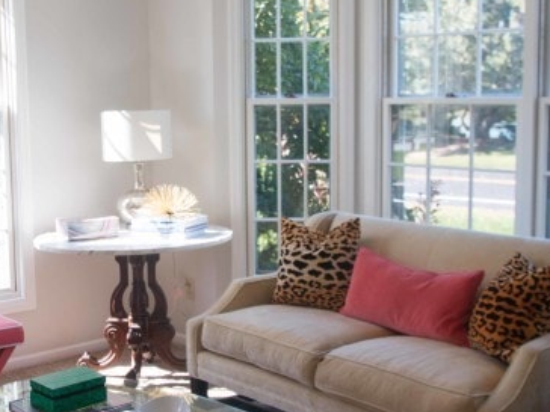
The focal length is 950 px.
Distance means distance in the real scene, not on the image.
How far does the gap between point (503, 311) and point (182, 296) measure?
2.39m

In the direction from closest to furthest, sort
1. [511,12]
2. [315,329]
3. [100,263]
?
[315,329] → [511,12] → [100,263]

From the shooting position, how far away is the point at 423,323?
369 cm

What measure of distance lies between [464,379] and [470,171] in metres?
1.70

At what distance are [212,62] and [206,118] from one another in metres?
0.30

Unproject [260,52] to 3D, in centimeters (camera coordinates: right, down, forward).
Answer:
(-8, -83, 515)

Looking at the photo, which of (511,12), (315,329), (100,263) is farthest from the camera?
(100,263)

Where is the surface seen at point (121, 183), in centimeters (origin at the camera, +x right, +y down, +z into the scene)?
(-88, -13, 541)

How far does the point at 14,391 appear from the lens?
331cm

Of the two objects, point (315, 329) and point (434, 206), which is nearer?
point (315, 329)

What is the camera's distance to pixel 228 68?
514cm

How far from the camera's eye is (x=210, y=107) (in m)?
5.16

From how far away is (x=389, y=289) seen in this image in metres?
3.86

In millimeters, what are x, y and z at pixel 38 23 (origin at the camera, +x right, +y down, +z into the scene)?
(-1253, -973, 4964)

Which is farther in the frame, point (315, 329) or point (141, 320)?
point (141, 320)

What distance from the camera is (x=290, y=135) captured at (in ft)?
17.0

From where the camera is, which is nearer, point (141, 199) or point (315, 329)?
point (315, 329)

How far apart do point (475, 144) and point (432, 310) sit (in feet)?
4.24

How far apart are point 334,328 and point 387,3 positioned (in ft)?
6.37

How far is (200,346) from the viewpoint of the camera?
4138mm

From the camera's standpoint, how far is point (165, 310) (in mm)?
5052

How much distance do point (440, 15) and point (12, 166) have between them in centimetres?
230

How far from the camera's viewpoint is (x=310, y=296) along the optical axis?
13.7ft
